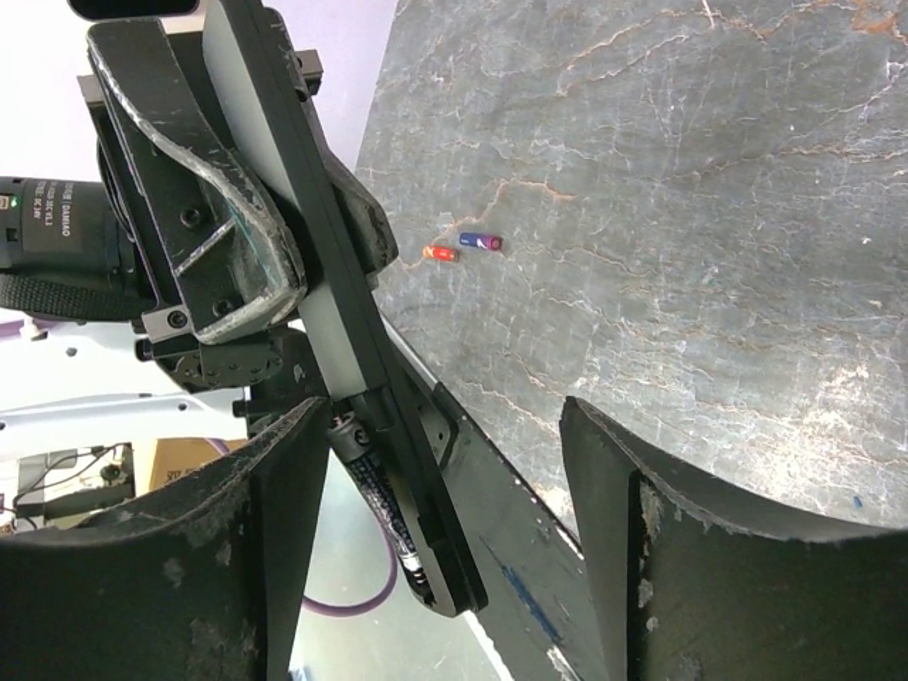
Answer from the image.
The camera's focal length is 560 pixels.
Tell me how much farther the gripper must advance to line up with the remote control @ [291, 199]. No need to be exact.
=> 2 centimeters
